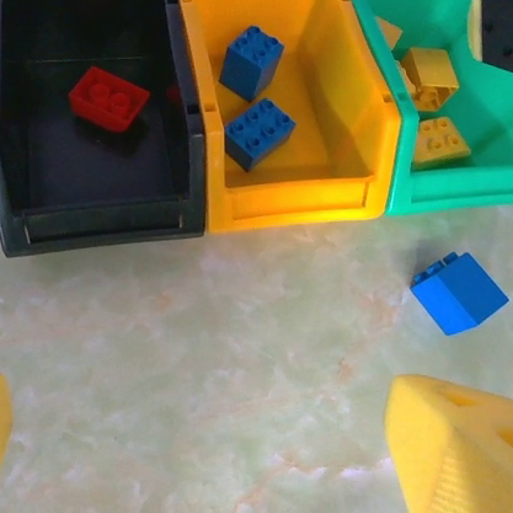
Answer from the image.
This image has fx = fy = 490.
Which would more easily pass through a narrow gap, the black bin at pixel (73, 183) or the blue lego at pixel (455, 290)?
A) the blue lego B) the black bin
A) the blue lego
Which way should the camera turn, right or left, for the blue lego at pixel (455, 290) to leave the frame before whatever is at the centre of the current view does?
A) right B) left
B) left
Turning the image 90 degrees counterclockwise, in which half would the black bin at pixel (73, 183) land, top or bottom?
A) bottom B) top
A) bottom
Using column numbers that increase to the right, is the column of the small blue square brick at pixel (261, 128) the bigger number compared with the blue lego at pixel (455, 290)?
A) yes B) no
B) no
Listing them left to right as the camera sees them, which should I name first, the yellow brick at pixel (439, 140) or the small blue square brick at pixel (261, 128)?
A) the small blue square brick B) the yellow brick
A) the small blue square brick
